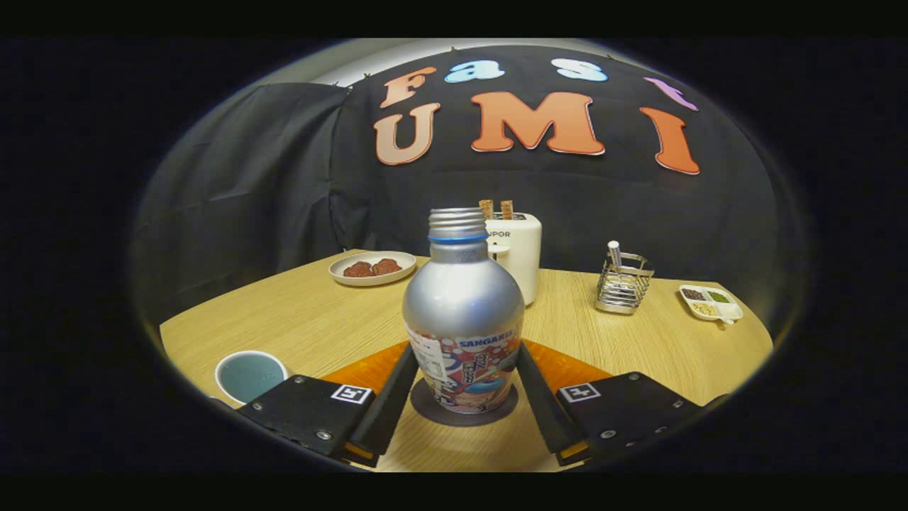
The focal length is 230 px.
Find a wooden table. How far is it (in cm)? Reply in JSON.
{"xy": [298, 312], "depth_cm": 34.5}
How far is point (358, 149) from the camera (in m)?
0.786
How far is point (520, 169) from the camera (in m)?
0.614
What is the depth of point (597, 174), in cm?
52.2
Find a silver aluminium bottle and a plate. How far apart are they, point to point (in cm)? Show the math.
Silver aluminium bottle: pixel (461, 298), depth ≈ 10.1 cm
Plate: pixel (373, 281), depth ≈ 46.3 cm
Offset across the image ≈ 18.4 cm
Depth offset = 46.3 - 10.1 = 36.2 cm
Distance = sqrt(offset across the image^2 + depth offset^2) = sqrt(18.4^2 + 36.2^2) = 40.6 cm
